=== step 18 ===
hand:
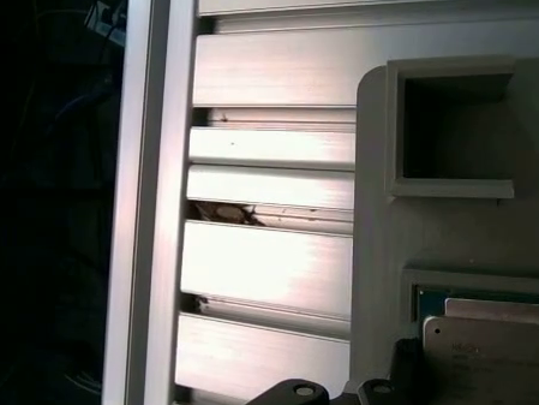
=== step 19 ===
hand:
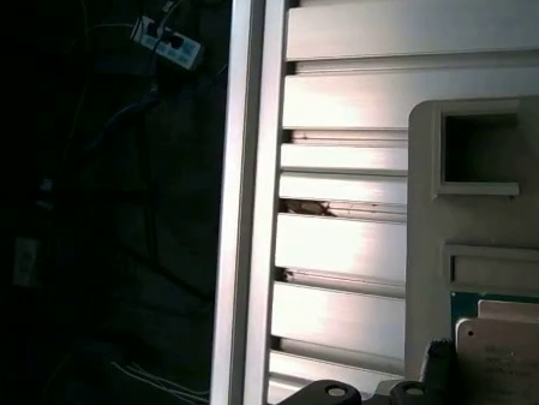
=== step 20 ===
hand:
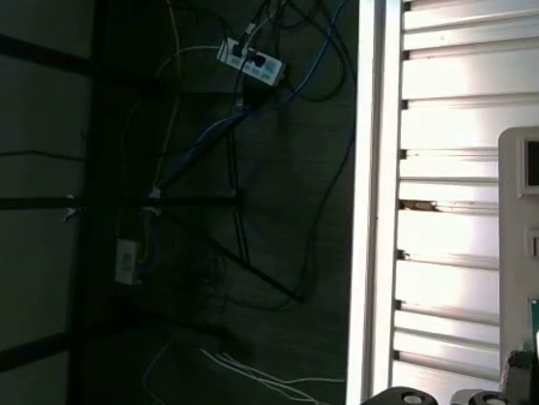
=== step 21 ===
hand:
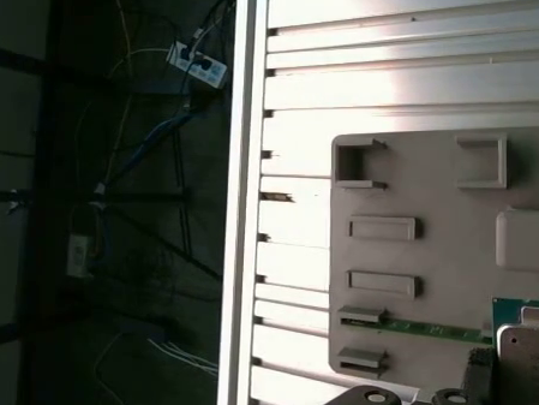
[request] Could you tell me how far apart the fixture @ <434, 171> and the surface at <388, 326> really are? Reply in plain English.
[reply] The distance is about 9.4 cm.
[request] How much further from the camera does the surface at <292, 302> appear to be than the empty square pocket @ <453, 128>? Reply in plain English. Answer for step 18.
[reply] Just about 4.6 cm.
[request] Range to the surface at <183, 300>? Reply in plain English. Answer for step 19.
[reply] Close to 120.2 cm.
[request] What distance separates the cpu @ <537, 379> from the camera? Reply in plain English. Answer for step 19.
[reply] Estimated at 12.2 cm.
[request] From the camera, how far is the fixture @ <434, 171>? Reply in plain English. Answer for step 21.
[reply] I'd say 26.8 cm.
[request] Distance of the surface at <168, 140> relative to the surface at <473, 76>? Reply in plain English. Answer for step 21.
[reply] Best guess: 54.4 cm.
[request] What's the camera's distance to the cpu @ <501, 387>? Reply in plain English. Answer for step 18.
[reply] It's 13.3 cm away.
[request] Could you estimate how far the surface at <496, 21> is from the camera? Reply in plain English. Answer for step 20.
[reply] Close to 34.4 cm.
